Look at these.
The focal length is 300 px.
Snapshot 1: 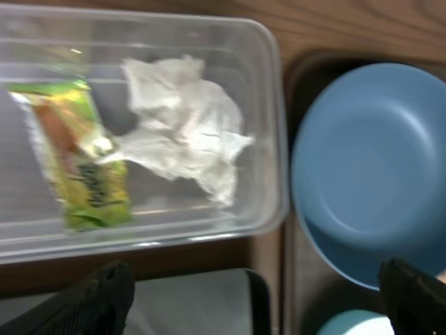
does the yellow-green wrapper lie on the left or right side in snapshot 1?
Left.
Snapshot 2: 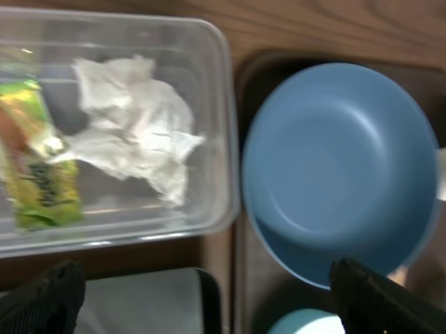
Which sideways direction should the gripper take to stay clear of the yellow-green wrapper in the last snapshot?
Right.
